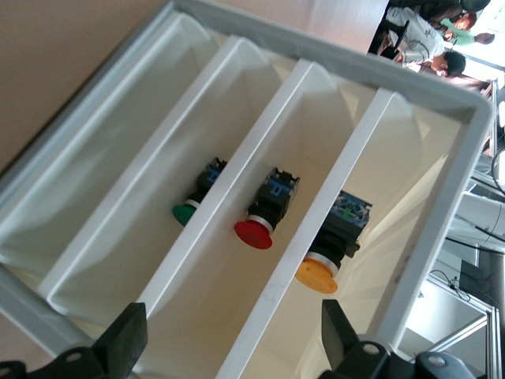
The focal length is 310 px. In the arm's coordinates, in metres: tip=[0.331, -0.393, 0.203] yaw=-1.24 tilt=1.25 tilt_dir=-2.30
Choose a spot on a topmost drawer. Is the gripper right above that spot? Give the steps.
Topmost drawer: pixel (394, 181)
Spot straight below the gripper: (0, 144)
Offset right in the image ≈ 0.206 m
Offset up in the image ≈ -0.107 m
Image right, in the arm's axes = (cos(yaw), sin(yaw)) = (cos(-1.24), sin(-1.24)) = (0.325, -0.946)
Image up, in the arm's axes = (-sin(yaw), cos(yaw)) = (0.946, 0.325)
Move = offset right × image right + offset up × image up = 0.206 × (0.325, -0.946) + (-0.107) × (0.946, 0.325) = (-0.034, -0.230) m
Target = tip + move = (0.331, -0.393) + (-0.034, -0.230) = (0.297, -0.623) m
Length of the move = √((-0.034)² + (-0.230)²) = 0.232 m
Lined up (within 0.02 m)? 0.232 ≥ 0.02, so no
